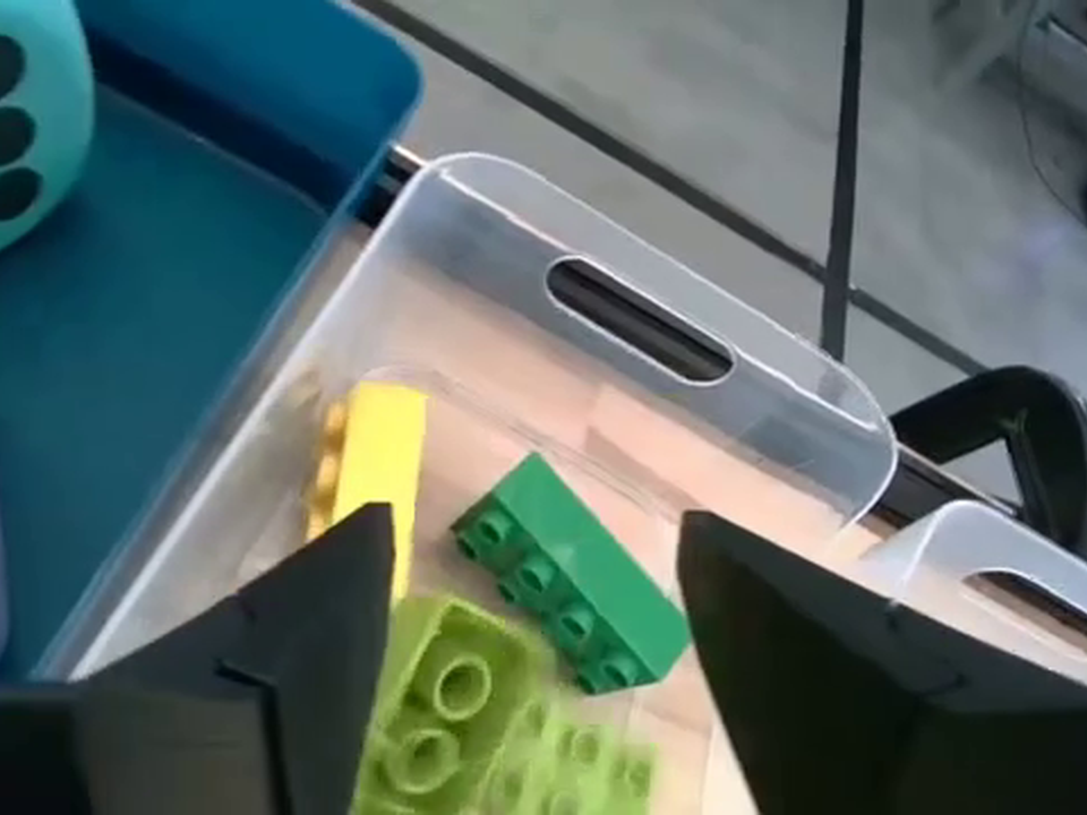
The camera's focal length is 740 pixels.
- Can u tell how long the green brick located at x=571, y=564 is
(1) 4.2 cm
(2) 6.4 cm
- 2
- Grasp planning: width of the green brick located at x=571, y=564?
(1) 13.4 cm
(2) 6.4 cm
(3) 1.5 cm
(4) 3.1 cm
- 4
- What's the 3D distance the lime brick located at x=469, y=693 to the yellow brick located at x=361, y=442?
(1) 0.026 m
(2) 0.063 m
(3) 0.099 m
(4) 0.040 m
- 2
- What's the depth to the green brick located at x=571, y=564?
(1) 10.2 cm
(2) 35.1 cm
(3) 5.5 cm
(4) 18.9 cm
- 4
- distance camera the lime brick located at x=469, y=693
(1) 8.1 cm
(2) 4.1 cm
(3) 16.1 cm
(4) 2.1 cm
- 3
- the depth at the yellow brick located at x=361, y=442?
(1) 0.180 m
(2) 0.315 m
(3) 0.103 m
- 1
